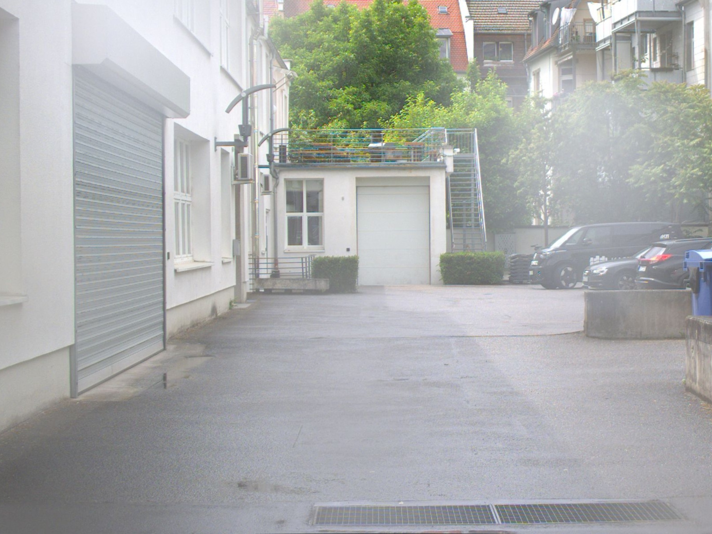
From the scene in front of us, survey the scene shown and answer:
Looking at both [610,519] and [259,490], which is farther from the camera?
[259,490]

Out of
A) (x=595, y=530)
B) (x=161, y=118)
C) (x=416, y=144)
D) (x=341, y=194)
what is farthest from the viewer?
(x=416, y=144)

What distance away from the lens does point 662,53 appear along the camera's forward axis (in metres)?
69.2

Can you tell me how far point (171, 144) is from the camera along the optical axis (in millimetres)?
20672

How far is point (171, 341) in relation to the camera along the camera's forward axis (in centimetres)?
2050

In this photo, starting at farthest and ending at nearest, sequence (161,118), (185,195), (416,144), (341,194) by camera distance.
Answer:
(416,144) > (341,194) > (185,195) > (161,118)

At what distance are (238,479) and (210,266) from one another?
1483cm

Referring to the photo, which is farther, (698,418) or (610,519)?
(698,418)

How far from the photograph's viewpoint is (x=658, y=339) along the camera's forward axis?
69.9 ft

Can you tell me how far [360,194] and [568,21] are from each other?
3146 centimetres

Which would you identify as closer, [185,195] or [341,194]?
[185,195]

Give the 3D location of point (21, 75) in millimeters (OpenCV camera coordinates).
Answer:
(-2731, -1553, 12479)

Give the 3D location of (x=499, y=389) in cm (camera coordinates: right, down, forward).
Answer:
(149, 125, 1578)

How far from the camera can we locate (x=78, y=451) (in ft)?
38.5

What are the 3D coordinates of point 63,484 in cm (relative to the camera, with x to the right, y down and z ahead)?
(-195, 144, 1019)

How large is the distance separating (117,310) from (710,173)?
4033cm

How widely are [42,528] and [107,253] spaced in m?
7.37

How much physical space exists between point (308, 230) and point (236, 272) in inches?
874

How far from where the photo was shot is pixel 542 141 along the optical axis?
61.9 metres

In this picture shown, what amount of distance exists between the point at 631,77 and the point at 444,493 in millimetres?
59646

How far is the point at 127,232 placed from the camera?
17.1 metres

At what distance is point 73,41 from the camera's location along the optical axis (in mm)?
14147

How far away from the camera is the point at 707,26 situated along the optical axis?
63974mm
